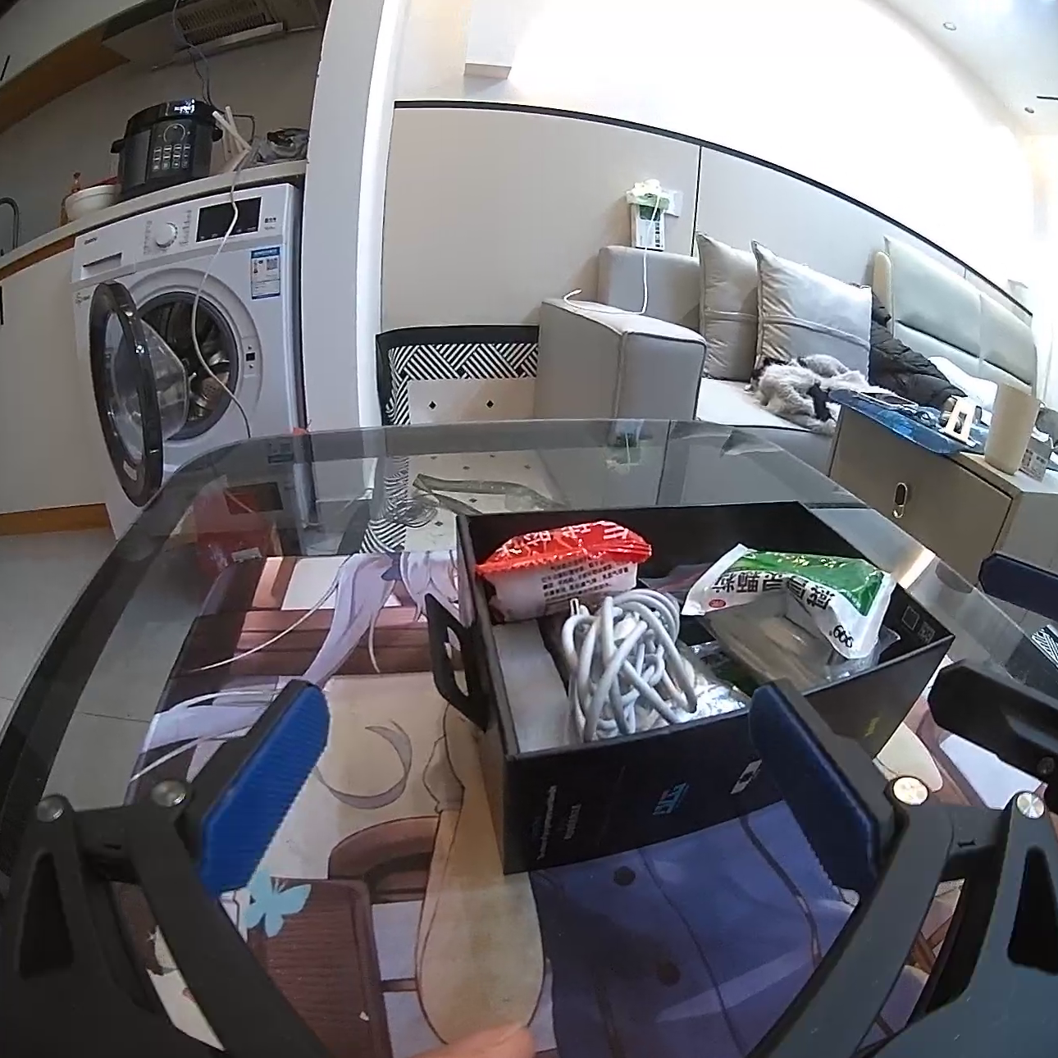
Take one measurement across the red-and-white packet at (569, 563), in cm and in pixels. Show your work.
Actual size ~ 5.7 cm
Edges: (494, 587), (645, 541)
Apparent size = sqrt((645 - 494)**2 + (587 - 541)**2) = 158 px
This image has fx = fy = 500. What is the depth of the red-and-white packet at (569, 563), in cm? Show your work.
Distance = focal length * actual size / apparent size = 500 * 5.7 / 158 = 18.0 cm
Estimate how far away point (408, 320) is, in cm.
149.3
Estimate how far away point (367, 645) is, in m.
0.239
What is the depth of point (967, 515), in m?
0.568
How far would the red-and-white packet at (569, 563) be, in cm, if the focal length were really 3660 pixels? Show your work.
Distance = focal length * actual size / apparent size = 3660 * 5.7 / 158 = 132.0 cm
